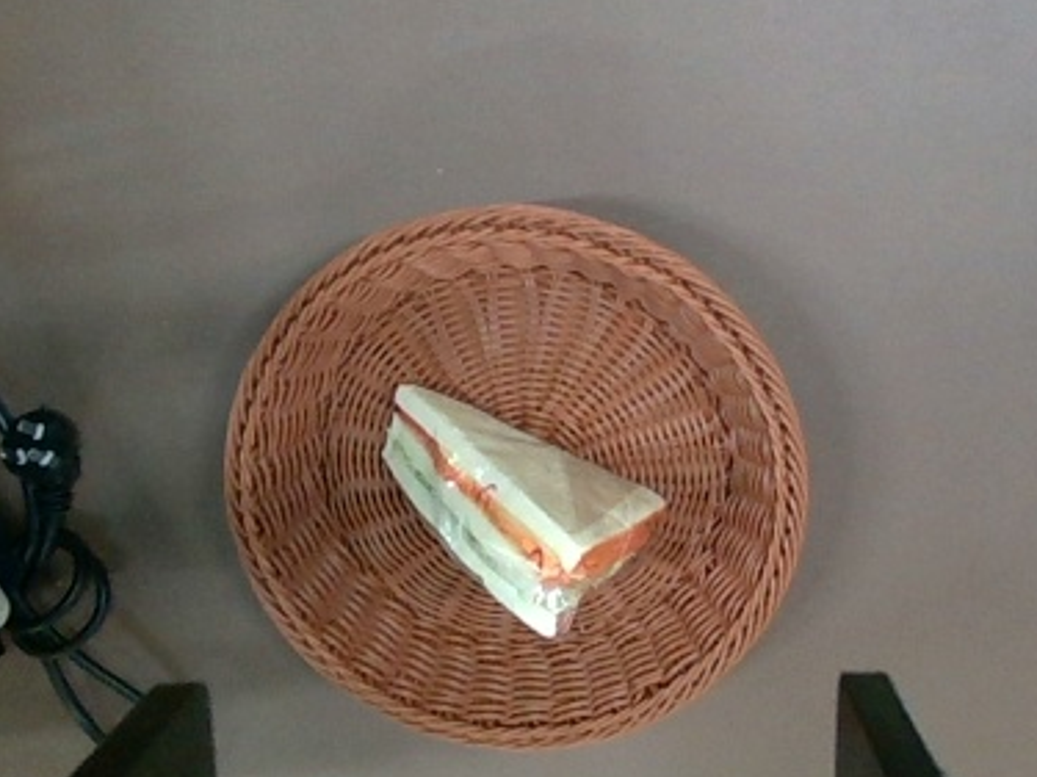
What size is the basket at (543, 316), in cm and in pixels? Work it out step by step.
Physical size: about 28.9 cm
Edge pixels: (228, 475), (806, 475)
Apparent size = 806 - 228 = 578 px
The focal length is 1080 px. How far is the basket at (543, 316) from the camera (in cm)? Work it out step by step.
Distance = focal length * physical size / apparent size = 1080 * 28.9 / 578 = 54.0 cm
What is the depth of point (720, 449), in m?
0.575
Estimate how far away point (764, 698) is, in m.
0.634
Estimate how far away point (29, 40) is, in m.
0.533
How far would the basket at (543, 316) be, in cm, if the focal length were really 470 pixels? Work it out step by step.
Distance = focal length * physical size / apparent size = 470 * 28.9 / 578 = 23.5 cm
